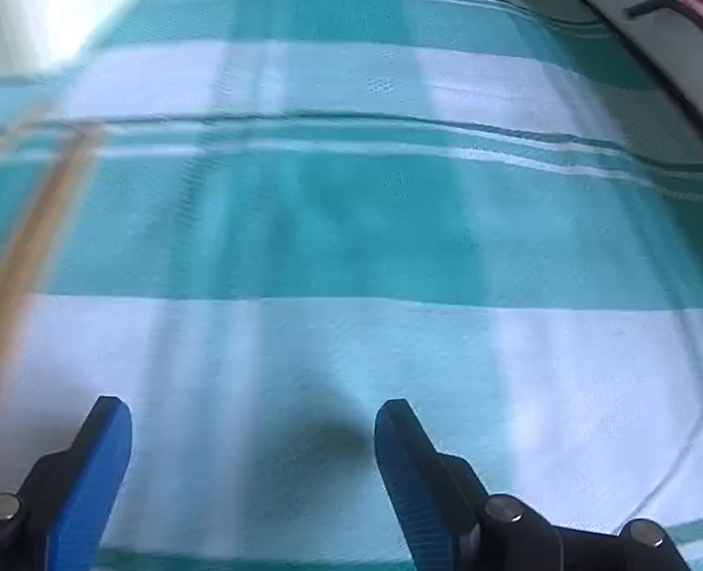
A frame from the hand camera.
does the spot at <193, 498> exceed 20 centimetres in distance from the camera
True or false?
false
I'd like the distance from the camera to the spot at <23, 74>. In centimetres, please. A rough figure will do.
22 centimetres
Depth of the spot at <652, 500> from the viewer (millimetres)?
124 millimetres
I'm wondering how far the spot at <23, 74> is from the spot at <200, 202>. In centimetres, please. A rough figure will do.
15 centimetres
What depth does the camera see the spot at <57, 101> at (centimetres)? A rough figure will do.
21 centimetres
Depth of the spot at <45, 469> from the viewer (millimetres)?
77 millimetres
